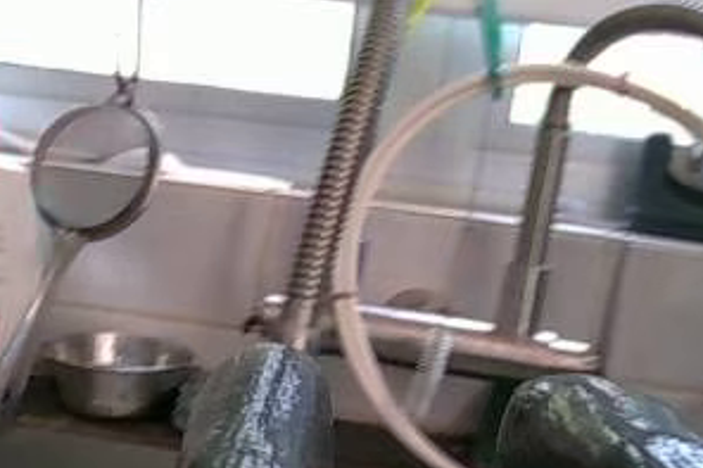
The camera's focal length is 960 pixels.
The physical width of the steel bowl comes out to 2.8 inches.
The distance from the camera to the steel bowl is 19.8 inches.
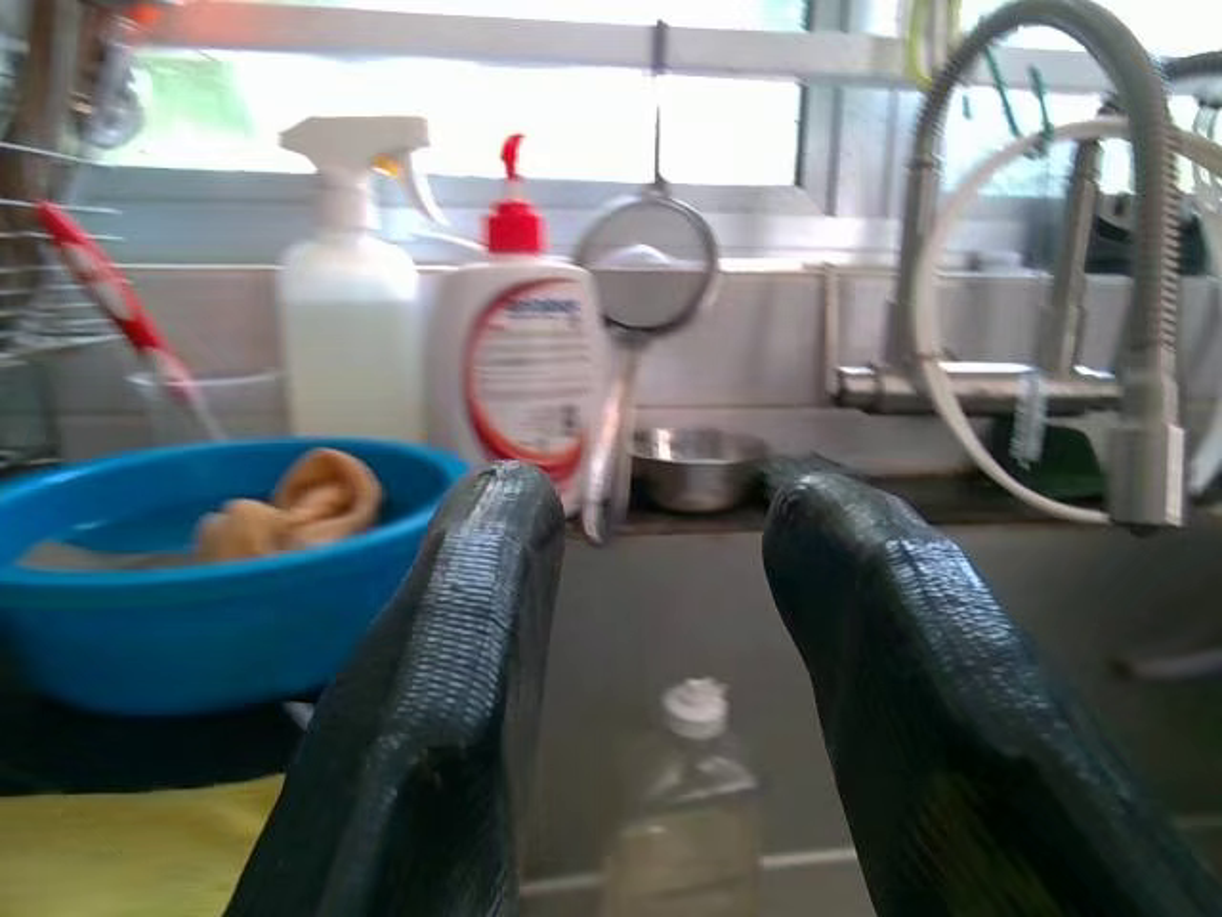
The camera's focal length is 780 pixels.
The distance from the camera to the thin metal utensil near (652, 291) is 16.5 inches.
